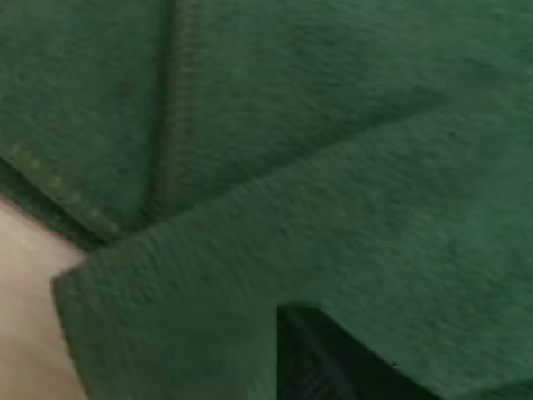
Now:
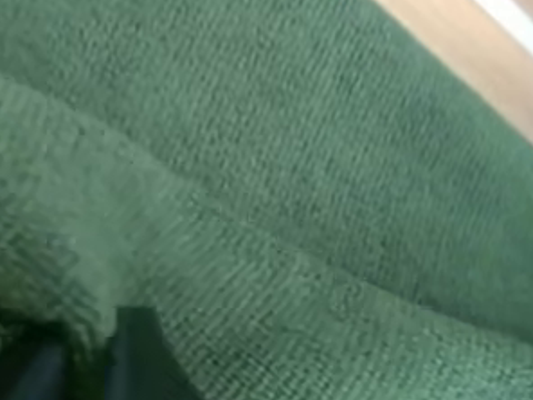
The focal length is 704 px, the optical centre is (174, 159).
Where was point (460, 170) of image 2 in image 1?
out of view
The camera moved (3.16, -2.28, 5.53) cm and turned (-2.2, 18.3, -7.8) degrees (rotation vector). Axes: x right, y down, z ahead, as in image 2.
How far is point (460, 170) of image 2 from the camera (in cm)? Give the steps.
In image 1: out of view, so can't triangulate
Depth by eye ~ 18.2 cm
